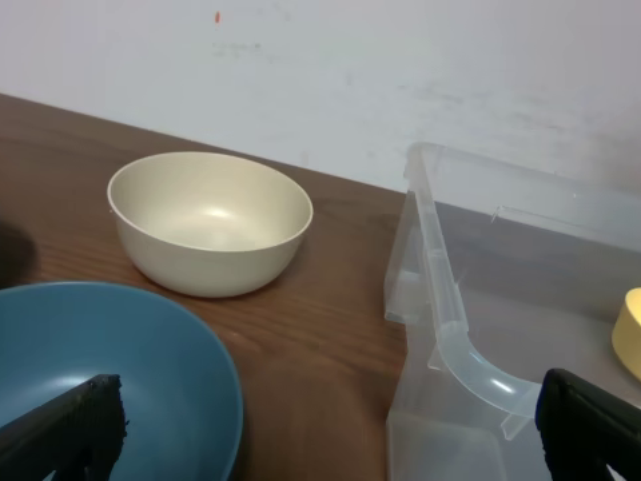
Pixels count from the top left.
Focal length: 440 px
Depth-wise, the cream bowl @ (214, 214) or the blue bowl @ (3, 349): which comes first? Reply in plain English.
Answer: Of the cream bowl @ (214, 214) and the blue bowl @ (3, 349), the lower depth value goes to the blue bowl.
I need the width of the cream bowl @ (214, 214). (in cm) Reply in plain English.
Answer: The physical width of the cream bowl @ (214, 214) comes out to 14.8 cm.
